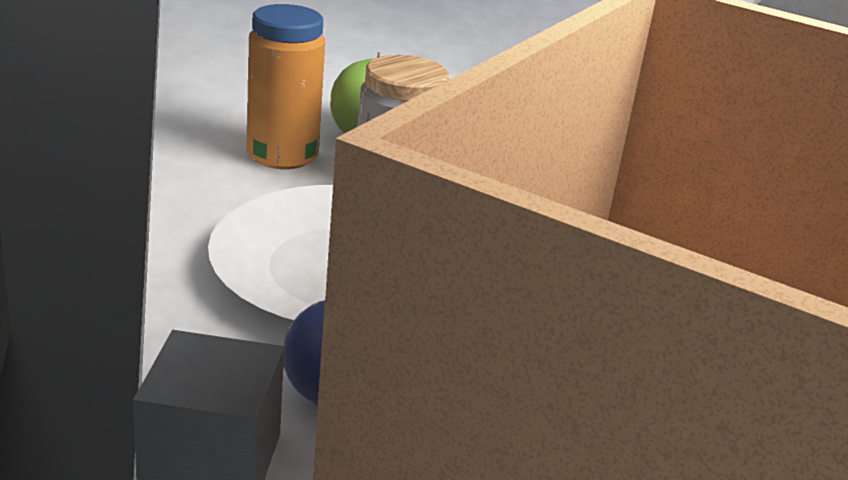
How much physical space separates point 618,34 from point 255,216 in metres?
0.306

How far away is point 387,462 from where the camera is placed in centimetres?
53.4

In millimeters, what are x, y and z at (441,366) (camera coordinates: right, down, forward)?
(8, 58, 489)

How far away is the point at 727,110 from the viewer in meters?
0.752

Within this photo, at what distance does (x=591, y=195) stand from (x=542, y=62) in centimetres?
19.1

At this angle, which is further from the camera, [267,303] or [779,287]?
[267,303]

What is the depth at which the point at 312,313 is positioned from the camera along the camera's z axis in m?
0.628

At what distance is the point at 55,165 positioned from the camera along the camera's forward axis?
245.3cm

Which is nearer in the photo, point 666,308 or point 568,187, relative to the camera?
point 666,308

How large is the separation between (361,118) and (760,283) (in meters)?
0.522

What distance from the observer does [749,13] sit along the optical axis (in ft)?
2.357

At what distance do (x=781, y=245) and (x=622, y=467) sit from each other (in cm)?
37.1

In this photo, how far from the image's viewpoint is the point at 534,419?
47.2cm

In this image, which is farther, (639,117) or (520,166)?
(639,117)

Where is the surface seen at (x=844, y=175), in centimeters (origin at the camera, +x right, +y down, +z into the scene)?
(28.8, -4.4, 72.6)

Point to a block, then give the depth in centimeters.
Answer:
[209,409], 54.1 centimeters

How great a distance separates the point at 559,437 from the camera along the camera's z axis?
468 millimetres

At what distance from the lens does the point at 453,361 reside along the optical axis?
1.588 ft
